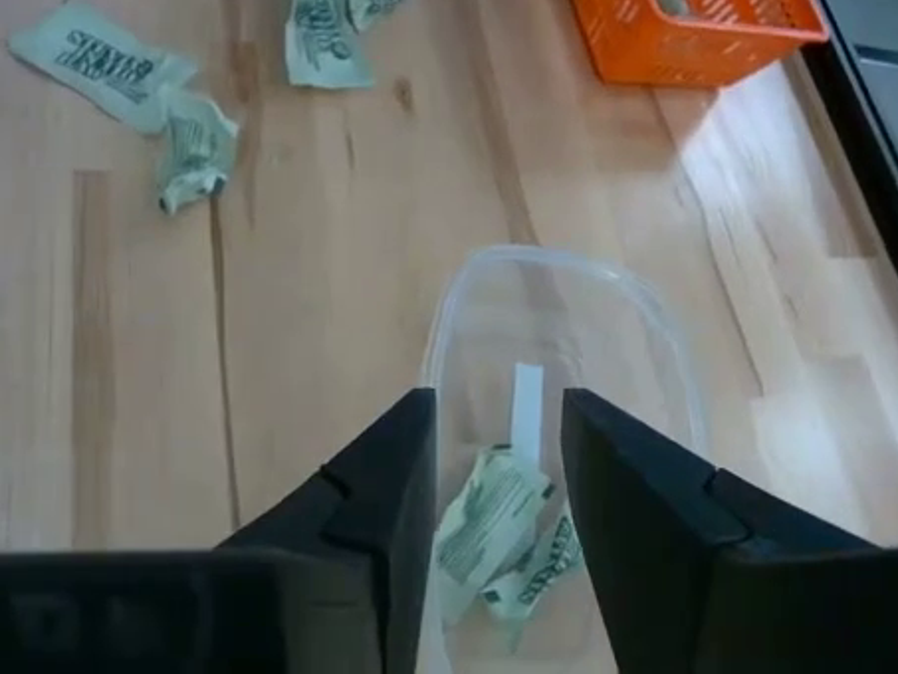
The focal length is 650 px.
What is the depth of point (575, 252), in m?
0.284
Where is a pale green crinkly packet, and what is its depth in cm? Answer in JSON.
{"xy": [119, 70], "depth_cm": 23.7}
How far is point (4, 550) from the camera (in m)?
0.182
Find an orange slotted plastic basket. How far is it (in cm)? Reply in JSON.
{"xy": [629, 36], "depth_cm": 30.0}
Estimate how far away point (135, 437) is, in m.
0.198
